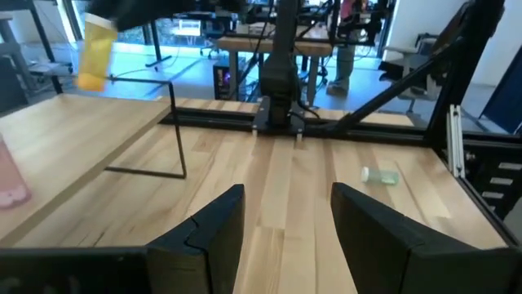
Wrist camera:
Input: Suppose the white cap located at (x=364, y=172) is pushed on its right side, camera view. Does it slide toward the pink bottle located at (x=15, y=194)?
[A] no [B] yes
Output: B
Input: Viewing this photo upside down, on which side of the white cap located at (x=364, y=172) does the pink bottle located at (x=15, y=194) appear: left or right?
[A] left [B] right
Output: B
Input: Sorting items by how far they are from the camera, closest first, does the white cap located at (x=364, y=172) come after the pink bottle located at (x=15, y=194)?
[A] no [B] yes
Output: B
